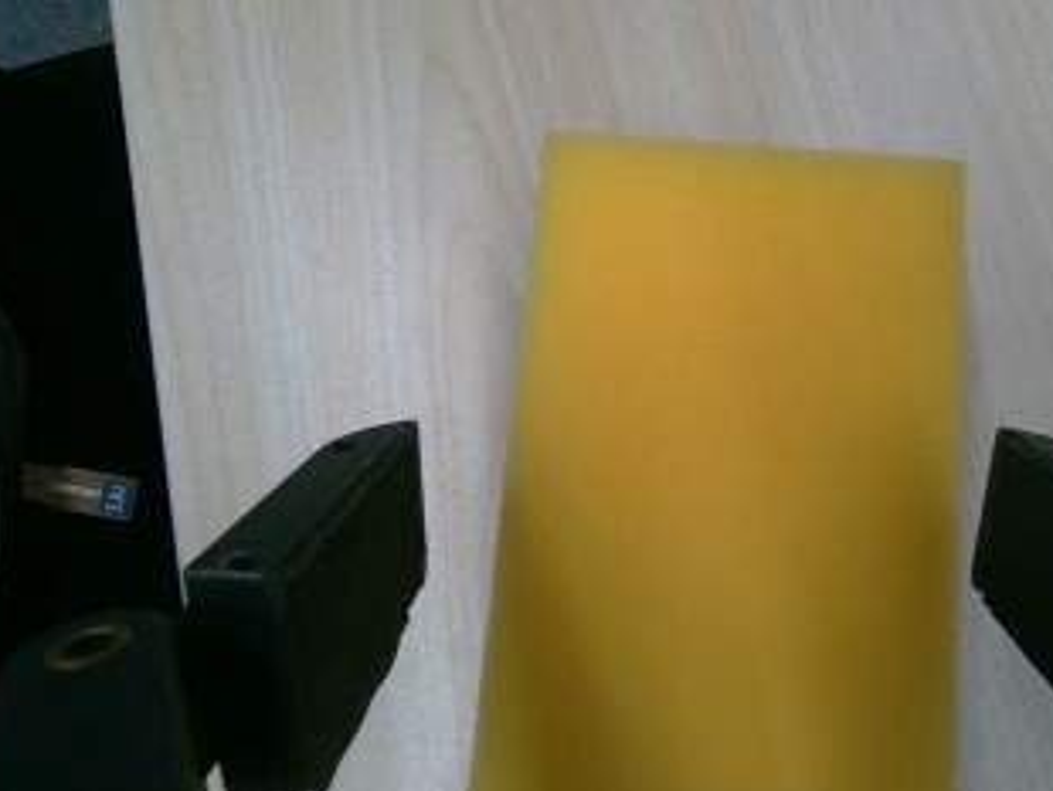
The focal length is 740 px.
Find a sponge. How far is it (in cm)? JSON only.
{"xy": [721, 653], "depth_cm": 10.6}
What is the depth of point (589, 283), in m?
0.115
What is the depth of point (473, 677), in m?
0.140
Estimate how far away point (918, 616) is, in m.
0.106
